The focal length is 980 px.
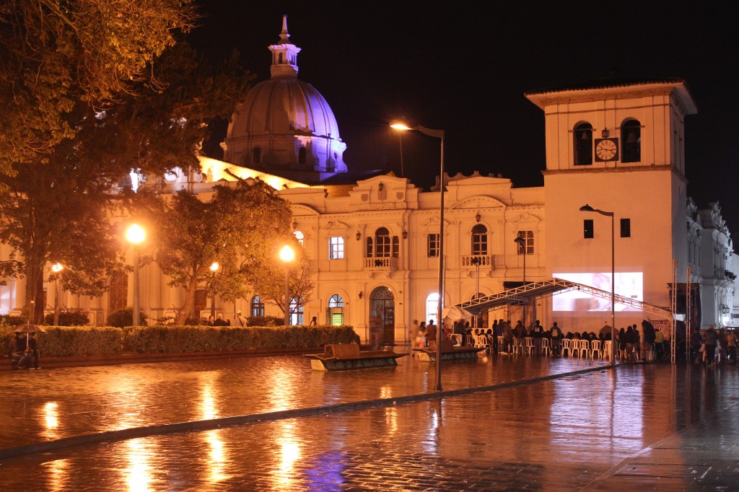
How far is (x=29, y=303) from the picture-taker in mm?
32719

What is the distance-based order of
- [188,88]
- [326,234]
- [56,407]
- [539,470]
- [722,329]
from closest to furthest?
[539,470] → [56,407] → [188,88] → [722,329] → [326,234]

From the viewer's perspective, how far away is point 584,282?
51.8m

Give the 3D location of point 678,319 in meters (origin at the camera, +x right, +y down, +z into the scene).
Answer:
(13.97, 3.31, 44.22)

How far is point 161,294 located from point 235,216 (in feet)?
92.6

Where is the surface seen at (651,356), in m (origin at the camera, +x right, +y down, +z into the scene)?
(11.24, 4.42, 39.03)

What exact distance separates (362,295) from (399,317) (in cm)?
286

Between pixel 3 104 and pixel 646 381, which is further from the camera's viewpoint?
pixel 646 381

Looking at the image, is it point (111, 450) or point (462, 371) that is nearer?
point (111, 450)

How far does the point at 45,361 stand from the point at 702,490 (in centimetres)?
2181

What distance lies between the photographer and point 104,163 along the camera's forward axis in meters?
31.7

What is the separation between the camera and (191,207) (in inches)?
1695

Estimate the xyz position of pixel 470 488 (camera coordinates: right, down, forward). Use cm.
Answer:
(105, 253, 1024)

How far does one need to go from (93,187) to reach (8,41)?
14.0 m

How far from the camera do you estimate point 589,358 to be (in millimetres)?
39500

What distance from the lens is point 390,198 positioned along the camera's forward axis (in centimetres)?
6194

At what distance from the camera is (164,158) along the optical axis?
106 ft

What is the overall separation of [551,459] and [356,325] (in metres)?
49.5

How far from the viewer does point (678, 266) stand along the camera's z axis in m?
52.1

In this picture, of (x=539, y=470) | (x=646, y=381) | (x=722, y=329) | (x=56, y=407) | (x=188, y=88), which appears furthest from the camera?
(x=722, y=329)

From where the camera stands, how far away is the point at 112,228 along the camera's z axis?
40.8 m

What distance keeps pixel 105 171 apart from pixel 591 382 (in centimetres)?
1725

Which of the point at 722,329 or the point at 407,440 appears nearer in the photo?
the point at 407,440
